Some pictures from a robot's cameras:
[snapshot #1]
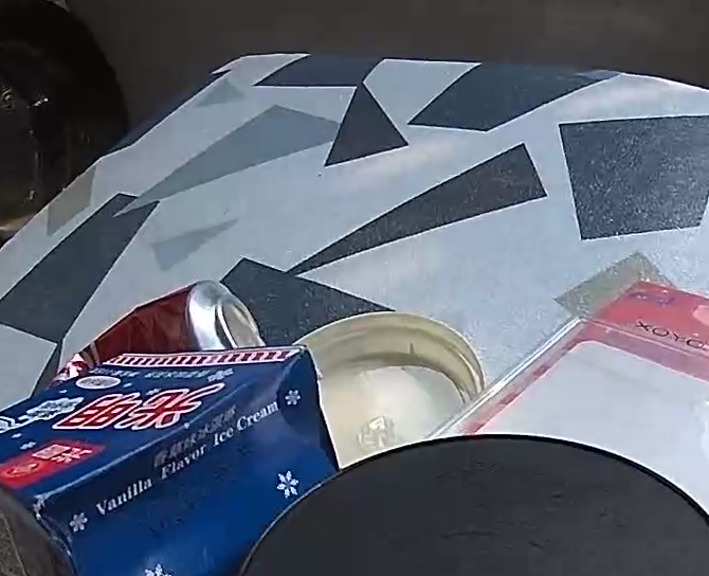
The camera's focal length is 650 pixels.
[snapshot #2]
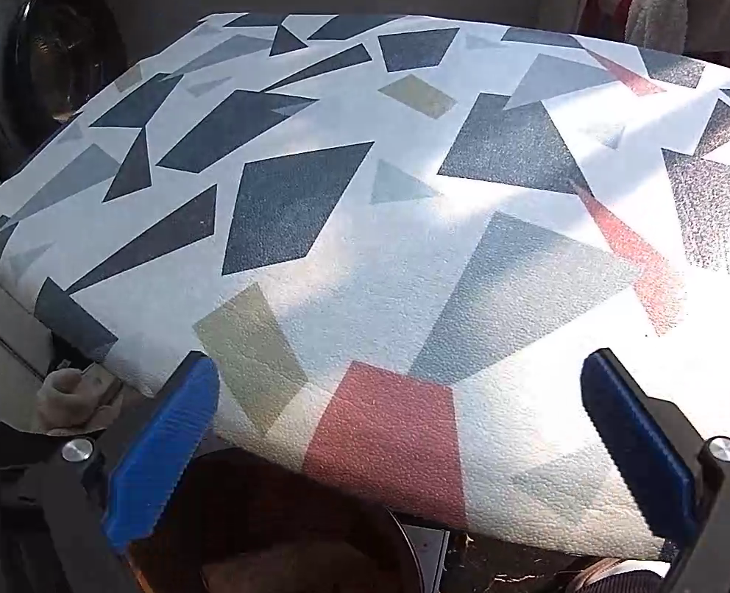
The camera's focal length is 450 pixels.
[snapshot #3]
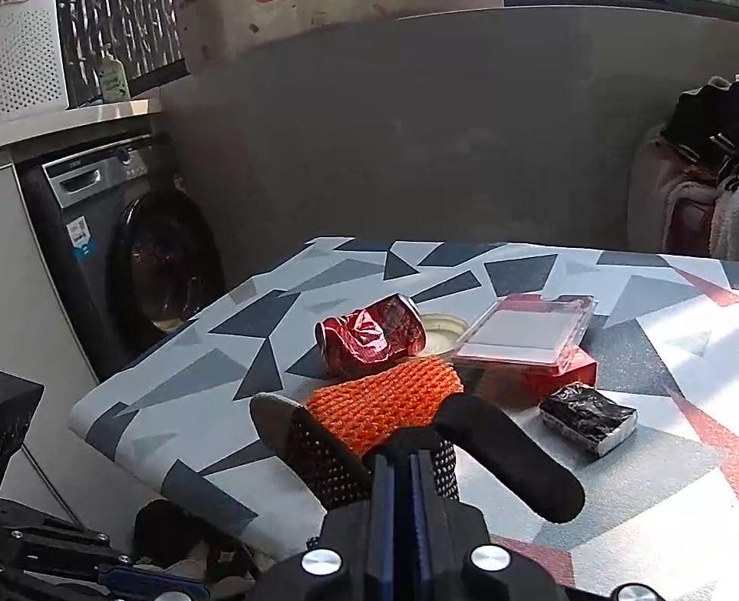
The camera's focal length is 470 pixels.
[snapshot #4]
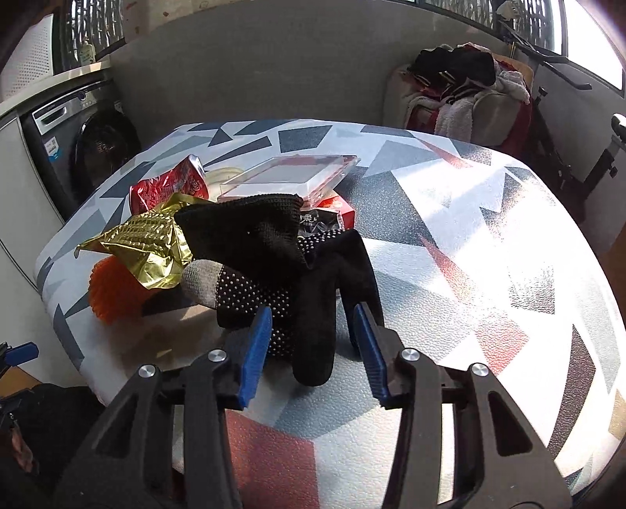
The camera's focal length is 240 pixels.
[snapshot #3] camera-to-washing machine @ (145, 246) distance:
114.1 centimetres
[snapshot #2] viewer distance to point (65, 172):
41.6 centimetres
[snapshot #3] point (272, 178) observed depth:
136.2 centimetres
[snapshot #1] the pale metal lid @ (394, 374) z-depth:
25.3 centimetres
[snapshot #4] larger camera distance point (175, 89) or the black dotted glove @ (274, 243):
point (175, 89)
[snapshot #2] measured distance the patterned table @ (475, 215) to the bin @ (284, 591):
43.2 centimetres
